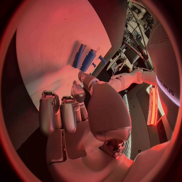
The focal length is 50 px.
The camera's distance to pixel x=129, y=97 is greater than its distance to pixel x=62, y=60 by 87.7 inches.
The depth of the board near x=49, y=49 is 2.3 inches.
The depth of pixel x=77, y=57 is 4.3 inches.
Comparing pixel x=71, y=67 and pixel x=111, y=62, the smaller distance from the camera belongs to pixel x=71, y=67.
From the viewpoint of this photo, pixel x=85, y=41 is 4.1 inches away.
